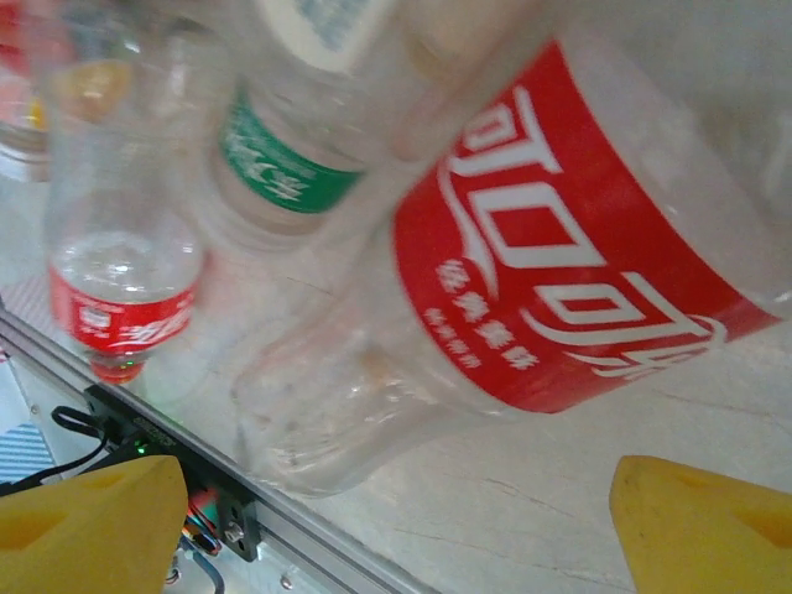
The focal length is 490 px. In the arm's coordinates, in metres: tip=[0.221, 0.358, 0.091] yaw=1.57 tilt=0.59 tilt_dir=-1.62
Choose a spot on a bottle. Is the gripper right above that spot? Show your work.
Bottle: pixel (598, 235)
Where the gripper would land: (533, 326)
Gap right in the image ≈ 0.026 m
Gap up in the image ≈ 0.050 m
Image right, in the arm's axes = (cos(yaw), sin(yaw)) = (cos(1.57), sin(1.57)) = (0.001, 1.000)
Image up, in the arm's axes = (-sin(yaw), cos(yaw)) = (-1.000, 0.001)
Move = gap right * image right + gap up * image up = 0.026 * (0.001, 1.000) + 0.050 * (-1.000, 0.001) = (-0.050, 0.026) m
Target = tip + move = (0.221, 0.358) + (-0.050, 0.026) = (0.171, 0.384) m
Distance to move = sqrt((-0.050)^2 + 0.026^2) = 0.056 m
Lined up (within 0.02 m)? 0.056 >= 0.02, so no
